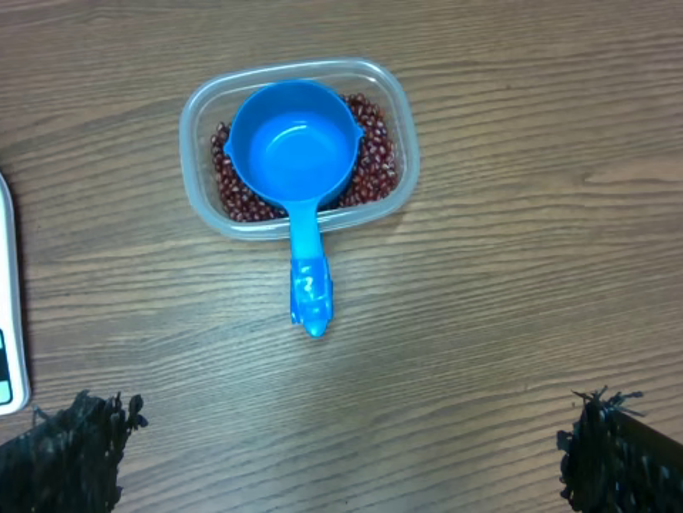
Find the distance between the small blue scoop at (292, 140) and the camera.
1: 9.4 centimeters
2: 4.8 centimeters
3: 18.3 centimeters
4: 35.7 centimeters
4
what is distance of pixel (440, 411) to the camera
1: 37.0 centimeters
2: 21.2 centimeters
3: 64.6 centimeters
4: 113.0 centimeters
1
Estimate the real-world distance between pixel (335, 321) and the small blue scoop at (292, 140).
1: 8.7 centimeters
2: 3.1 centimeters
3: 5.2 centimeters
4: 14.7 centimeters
4
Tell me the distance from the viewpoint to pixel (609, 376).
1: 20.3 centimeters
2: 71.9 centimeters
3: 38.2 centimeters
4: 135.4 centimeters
3
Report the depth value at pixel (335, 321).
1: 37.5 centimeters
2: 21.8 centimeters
1
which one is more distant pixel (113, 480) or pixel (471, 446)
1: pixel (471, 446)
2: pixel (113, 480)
1
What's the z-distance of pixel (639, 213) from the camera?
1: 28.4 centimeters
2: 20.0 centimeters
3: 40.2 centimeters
3
